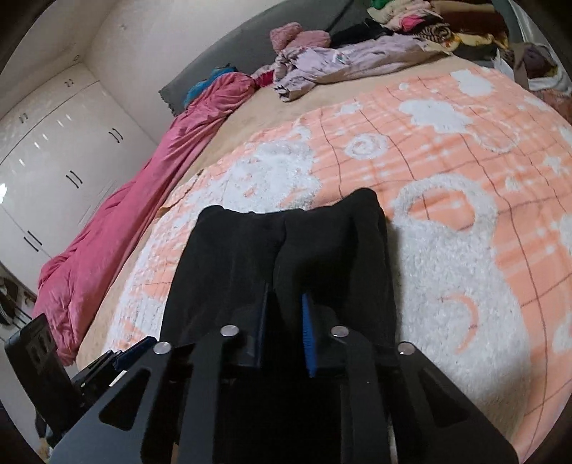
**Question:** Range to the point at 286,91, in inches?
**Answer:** About 24.7 inches

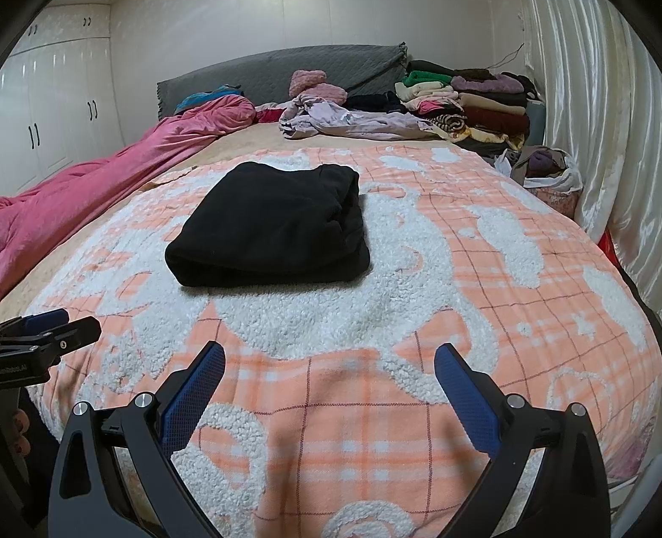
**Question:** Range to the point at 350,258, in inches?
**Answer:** About 8.8 inches

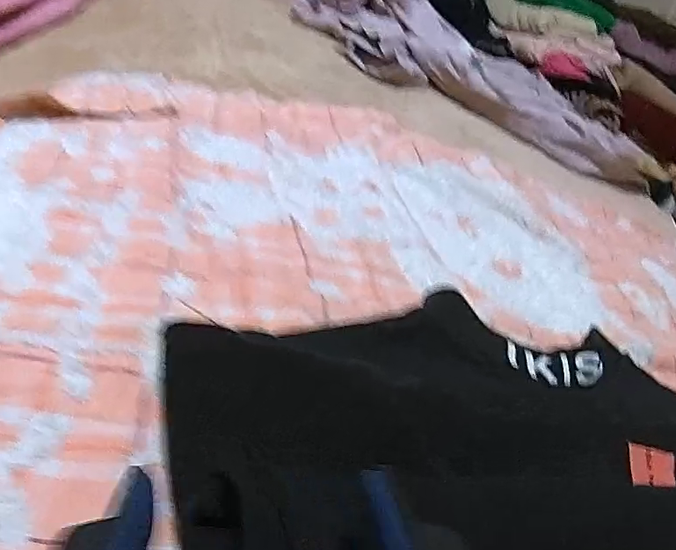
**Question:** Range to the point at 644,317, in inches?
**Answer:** About 17.7 inches

